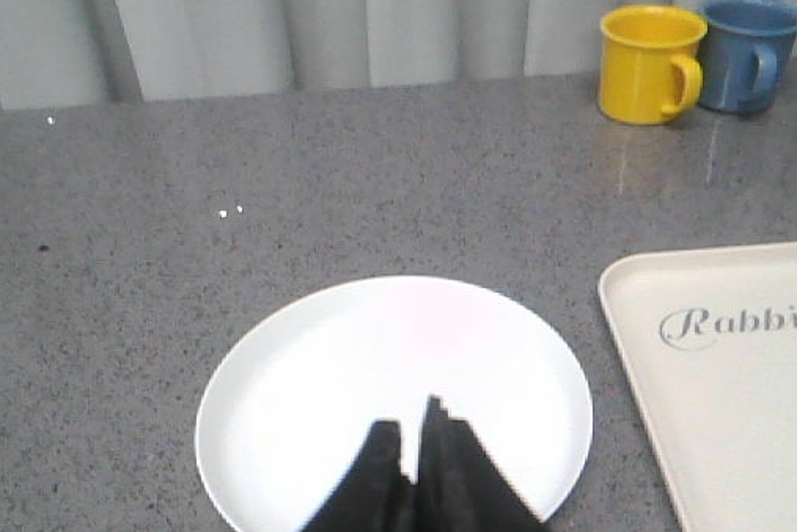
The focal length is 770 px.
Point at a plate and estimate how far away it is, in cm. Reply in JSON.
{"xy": [354, 356], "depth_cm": 41.9}
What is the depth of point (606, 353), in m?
0.41
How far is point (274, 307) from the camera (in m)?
0.46
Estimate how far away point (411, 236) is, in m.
0.50
